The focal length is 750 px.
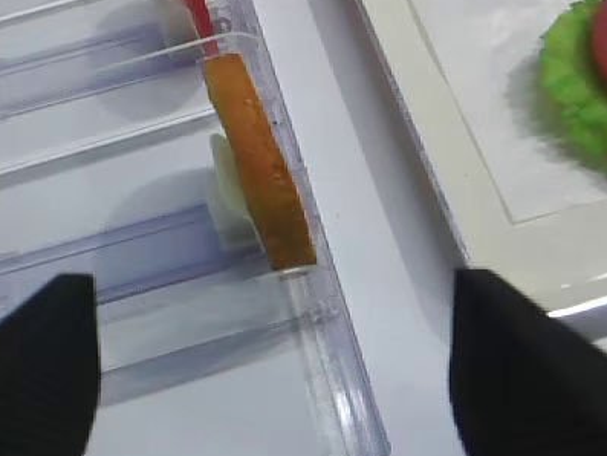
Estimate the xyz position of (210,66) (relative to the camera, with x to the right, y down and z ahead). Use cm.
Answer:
(-3.7, -6.4, 29.2)

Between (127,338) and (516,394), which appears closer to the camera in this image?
(516,394)

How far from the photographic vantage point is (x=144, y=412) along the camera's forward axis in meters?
0.331

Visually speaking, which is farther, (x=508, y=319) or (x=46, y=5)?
(x=46, y=5)

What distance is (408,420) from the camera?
0.323 meters

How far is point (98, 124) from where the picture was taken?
39.7 cm

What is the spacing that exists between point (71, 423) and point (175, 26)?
0.310 m

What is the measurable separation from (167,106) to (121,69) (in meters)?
0.039

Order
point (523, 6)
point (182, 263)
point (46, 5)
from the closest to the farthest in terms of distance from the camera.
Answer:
point (182, 263) < point (523, 6) < point (46, 5)

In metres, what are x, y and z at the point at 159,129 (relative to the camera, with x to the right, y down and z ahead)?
(-0.077, -0.052, 0.393)

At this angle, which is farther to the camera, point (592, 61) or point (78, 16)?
point (78, 16)

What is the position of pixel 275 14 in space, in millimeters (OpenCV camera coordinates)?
(-16, -122, 420)

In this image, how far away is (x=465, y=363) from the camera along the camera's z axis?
0.115 metres

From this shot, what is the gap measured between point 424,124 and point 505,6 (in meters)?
0.088

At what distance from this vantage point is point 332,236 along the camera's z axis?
36.0 cm

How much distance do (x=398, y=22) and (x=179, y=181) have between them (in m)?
0.149

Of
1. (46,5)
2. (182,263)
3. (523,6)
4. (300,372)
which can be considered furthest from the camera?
(46,5)

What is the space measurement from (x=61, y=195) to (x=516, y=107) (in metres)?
0.235

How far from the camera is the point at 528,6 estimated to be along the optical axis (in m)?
0.403

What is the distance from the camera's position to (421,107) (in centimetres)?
38.2

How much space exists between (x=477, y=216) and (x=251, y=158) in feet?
0.436

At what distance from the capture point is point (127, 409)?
0.333m

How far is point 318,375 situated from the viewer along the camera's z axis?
333 mm
